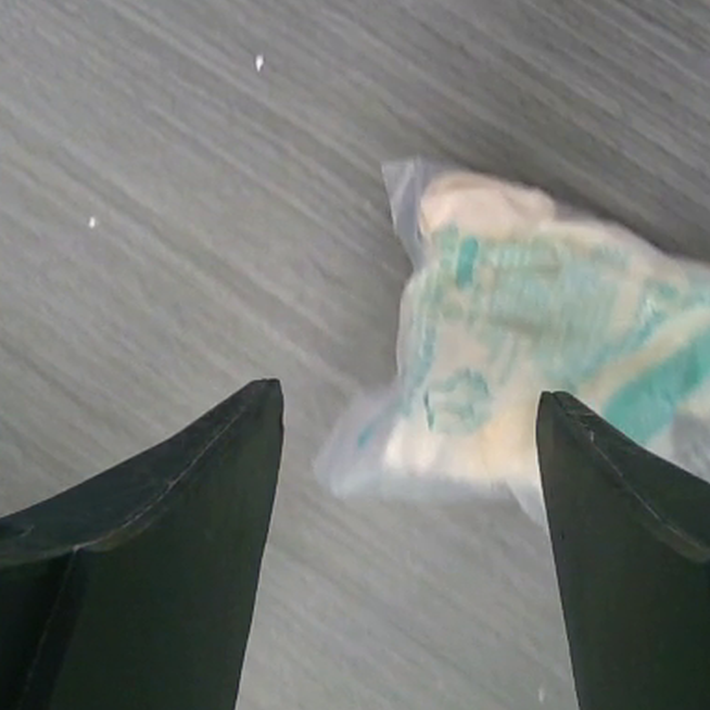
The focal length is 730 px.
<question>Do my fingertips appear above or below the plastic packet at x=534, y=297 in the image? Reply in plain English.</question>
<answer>In the image, the fingertips are below the plastic packet at x=534, y=297.</answer>
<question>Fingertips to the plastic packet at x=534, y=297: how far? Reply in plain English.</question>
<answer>Close to 0.048 m.</answer>
